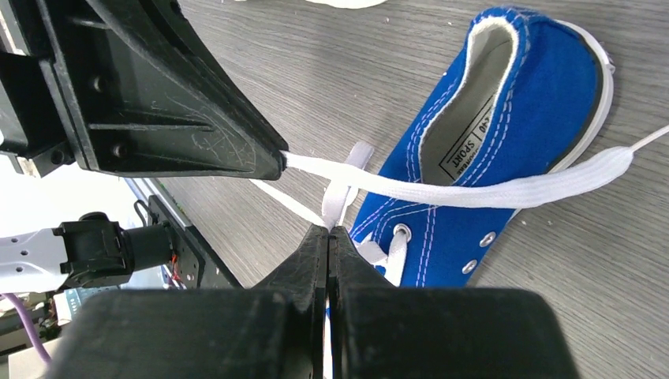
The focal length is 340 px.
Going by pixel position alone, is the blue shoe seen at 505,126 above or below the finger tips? Above.
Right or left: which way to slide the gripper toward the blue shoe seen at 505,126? Right.
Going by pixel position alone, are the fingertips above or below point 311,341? Above.
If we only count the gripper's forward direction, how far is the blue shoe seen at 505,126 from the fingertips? 0.8 cm.
